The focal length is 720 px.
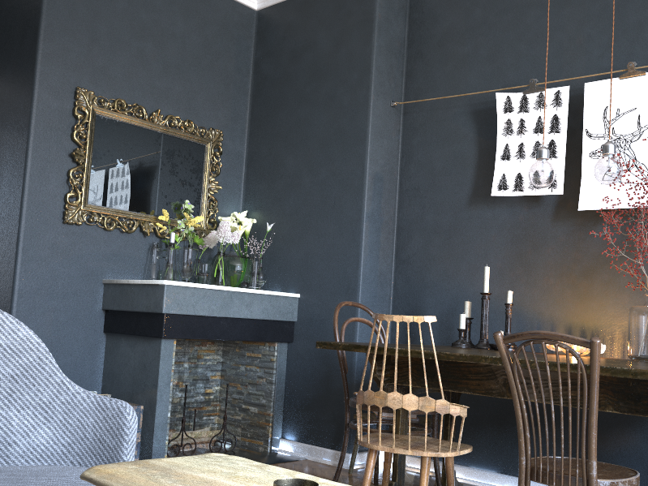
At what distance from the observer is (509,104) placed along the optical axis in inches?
151

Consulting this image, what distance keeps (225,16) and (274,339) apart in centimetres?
220

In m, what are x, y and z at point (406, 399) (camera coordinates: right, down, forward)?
(0.29, 0.55, 2.52)

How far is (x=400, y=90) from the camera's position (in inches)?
176

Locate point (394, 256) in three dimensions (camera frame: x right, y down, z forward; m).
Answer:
(0.43, 0.08, 4.37)

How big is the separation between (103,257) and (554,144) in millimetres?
2560

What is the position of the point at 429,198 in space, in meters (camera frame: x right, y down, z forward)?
(0.62, -0.26, 4.25)

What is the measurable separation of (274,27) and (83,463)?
3745 millimetres

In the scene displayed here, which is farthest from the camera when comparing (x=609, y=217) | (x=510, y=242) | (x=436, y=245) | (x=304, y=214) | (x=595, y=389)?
(x=304, y=214)

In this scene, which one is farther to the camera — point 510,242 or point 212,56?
point 212,56

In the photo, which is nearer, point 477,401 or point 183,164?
point 477,401

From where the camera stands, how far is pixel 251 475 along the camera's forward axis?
116cm

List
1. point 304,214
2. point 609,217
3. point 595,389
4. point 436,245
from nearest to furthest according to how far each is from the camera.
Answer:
point 595,389
point 609,217
point 436,245
point 304,214

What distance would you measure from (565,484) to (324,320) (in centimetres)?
233

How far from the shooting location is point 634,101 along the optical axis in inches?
134

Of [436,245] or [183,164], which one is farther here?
[183,164]

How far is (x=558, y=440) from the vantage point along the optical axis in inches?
139

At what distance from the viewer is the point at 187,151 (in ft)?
15.1

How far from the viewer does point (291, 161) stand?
15.3 feet

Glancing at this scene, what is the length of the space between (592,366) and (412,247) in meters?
2.33

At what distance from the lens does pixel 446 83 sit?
4271mm

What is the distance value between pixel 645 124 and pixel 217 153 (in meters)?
2.60

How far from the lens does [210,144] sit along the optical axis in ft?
15.5
